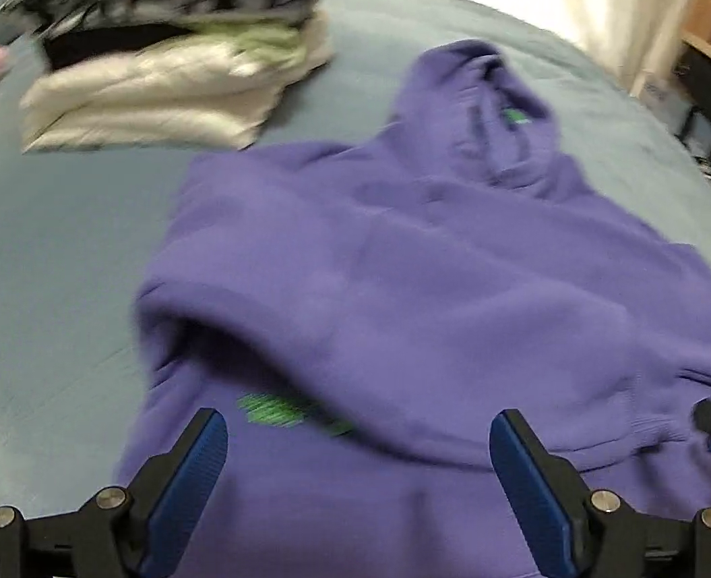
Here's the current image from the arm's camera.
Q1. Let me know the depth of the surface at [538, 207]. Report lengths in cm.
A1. about 34.0 cm

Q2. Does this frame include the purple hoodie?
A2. yes

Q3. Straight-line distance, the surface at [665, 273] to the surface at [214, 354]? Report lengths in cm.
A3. about 40.3 cm

